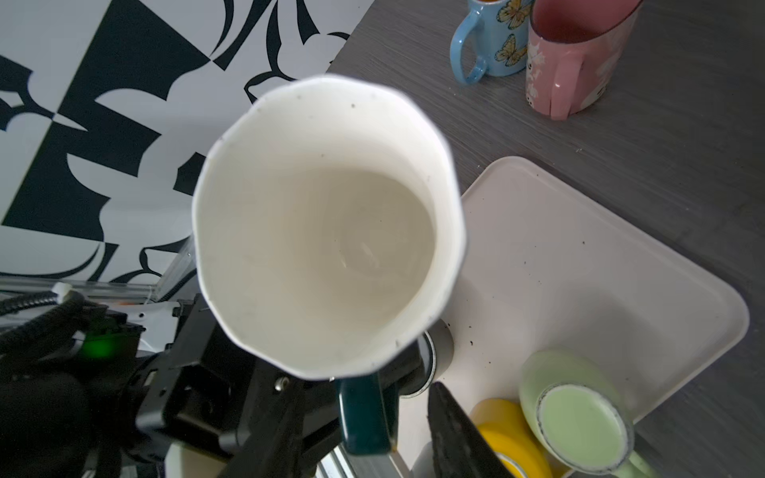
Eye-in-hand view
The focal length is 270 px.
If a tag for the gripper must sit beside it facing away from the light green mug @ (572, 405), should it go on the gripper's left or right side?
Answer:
Left.
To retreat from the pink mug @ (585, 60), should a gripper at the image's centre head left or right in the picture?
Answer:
Left.
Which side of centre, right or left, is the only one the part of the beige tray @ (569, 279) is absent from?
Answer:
Left.
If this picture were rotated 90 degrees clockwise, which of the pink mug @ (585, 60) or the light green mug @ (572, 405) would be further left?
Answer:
The light green mug.
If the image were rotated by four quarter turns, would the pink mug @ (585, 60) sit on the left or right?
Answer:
Right.
